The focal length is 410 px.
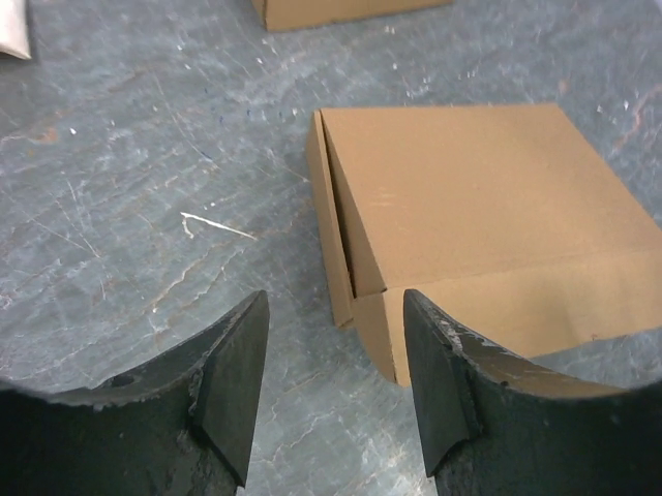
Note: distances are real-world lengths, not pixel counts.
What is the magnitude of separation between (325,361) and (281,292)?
69 mm

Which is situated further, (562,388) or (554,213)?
(554,213)

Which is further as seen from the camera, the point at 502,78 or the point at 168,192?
the point at 502,78

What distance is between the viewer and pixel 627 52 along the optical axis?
56.1cm

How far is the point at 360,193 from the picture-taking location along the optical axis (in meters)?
0.293

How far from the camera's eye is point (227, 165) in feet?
1.233

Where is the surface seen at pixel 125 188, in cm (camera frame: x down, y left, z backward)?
(-5.1, 18.4, -34.8)

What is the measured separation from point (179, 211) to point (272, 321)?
0.416 ft

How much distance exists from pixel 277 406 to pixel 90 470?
29.1cm

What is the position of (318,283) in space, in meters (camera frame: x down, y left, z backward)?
(0.032, 0.017, -0.360)

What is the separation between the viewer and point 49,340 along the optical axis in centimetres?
30.1

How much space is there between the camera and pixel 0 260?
1.018 feet

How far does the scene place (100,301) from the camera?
12.49 inches

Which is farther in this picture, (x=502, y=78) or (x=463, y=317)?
(x=502, y=78)

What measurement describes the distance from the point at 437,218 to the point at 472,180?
0.057 metres

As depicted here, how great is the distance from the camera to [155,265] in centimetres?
33.5

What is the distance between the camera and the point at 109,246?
1.086 feet

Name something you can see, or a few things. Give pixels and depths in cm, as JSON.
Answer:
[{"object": "box", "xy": [475, 206], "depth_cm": 30.4}]
